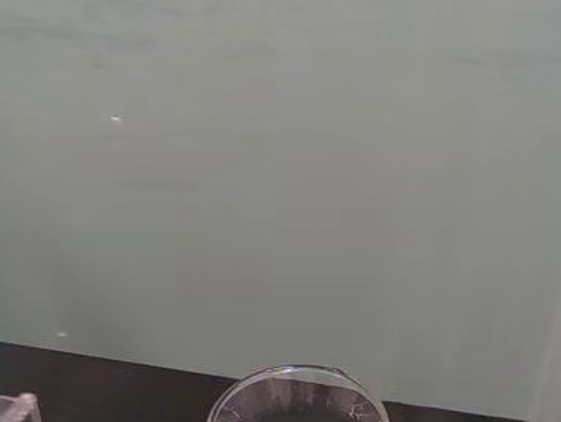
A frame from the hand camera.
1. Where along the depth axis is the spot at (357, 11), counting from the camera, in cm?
I'd say 65.3 centimetres.
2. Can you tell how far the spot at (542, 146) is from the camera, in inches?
Depth: 26.4 inches.
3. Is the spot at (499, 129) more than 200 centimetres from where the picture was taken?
no
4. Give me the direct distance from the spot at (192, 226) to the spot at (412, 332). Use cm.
Estimated: 32.3 centimetres.
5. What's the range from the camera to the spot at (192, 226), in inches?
The camera is 32.2 inches from the spot at (192, 226).
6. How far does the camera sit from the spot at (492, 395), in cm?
That's 84.8 centimetres.
